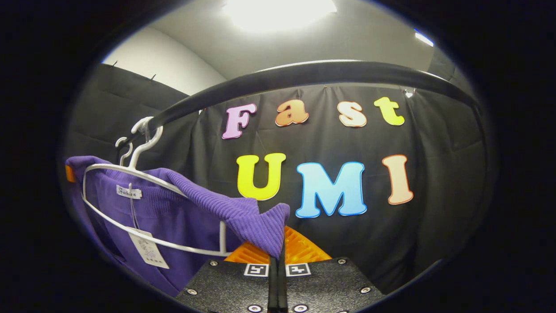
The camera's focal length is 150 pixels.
**Question:** 800 millimeters: is point (184,96) farther than that from the camera?
**Answer:** yes

**Question:** Give the depth of point (346,231) relative to the camera. Answer in millimetres. Number only.
**Answer:** 529

**Question:** i need the depth for point (345,171)
Answer in millimetres. Number only.
**Answer:** 644

**Question:** Need depth of point (225,66) from the camera. Answer in millimetres. Number only.
**Answer:** 1952

